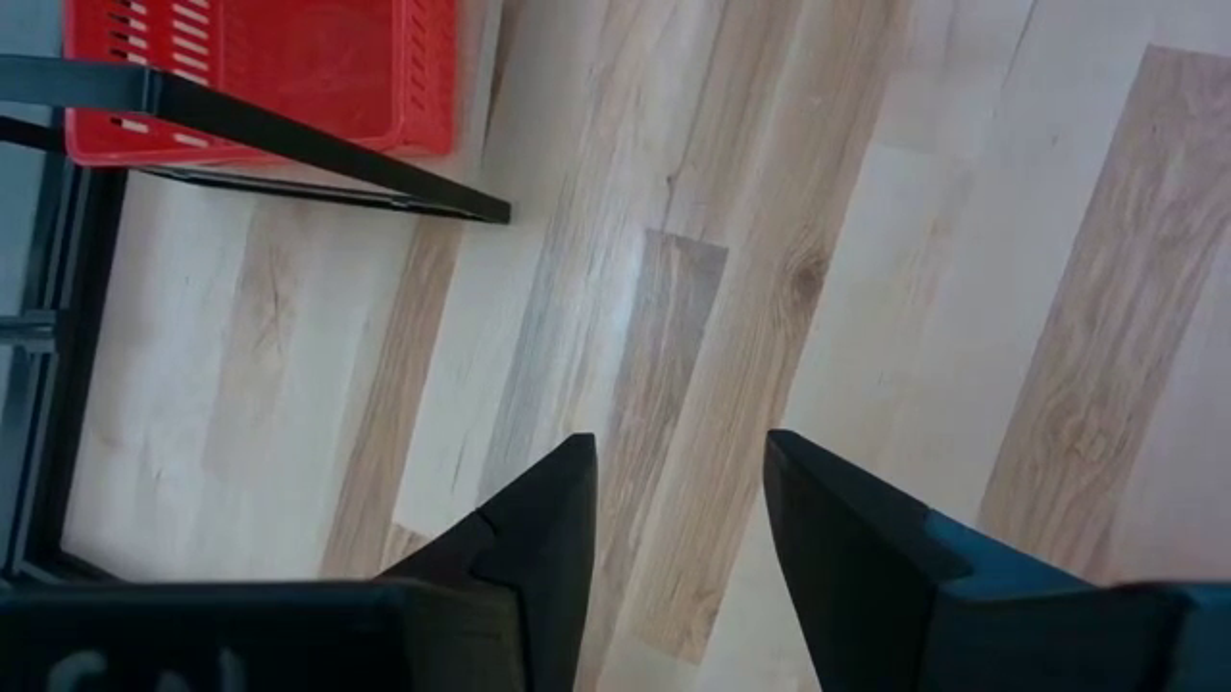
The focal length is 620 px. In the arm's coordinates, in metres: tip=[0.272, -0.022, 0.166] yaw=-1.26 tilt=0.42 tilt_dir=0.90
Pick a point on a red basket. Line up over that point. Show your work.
Red basket: pixel (343, 64)
Going straight down, the gripper lands at: (741, 394)
Offset right in the picture ~ -0.195 m
Offset up in the picture ~ 0.164 m
Picture right, in the arm's axes = (cos(yaw), sin(yaw)) = (cos(-1.26), sin(-1.26)) = (0.306, -0.952)
Picture up, in the arm's axes = (-sin(yaw), cos(yaw)) = (0.952, 0.306)
Move = offset right * picture right + offset up * picture up = -0.195 * (0.306, -0.952) + 0.164 * (0.952, 0.306) = (0.096, 0.236) m
New position = tip + move = (0.272, -0.022) + (0.096, 0.236) = (0.368, 0.214) m
Length of the move = sqrt(0.096**2 + 0.236**2) = 0.255 m
Already lined up (within 0.02 m)? 0.255 >= 0.02, so no
